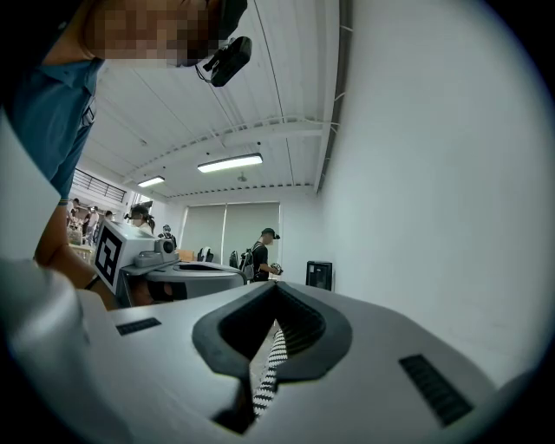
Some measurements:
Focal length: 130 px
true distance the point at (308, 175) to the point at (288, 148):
95.0 centimeters.
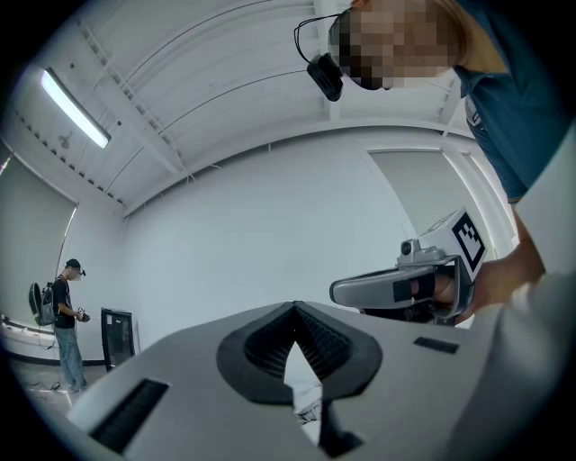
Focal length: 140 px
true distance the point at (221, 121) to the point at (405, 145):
210.9 centimeters.
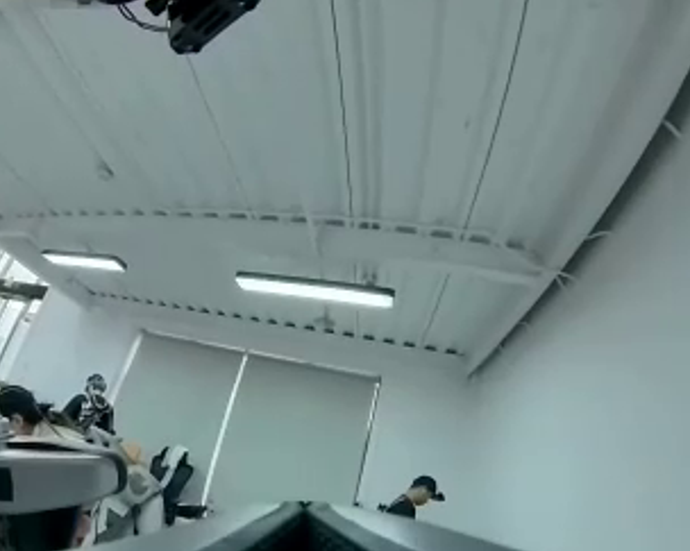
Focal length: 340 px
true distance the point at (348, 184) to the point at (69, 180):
221.9 centimeters.
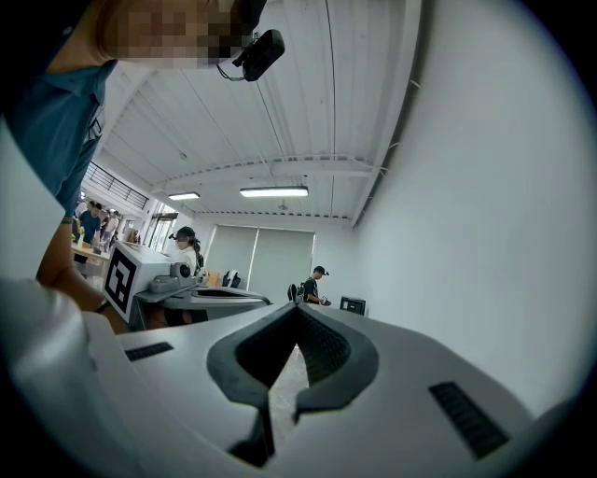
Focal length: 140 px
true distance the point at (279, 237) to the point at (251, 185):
168.3 centimeters.
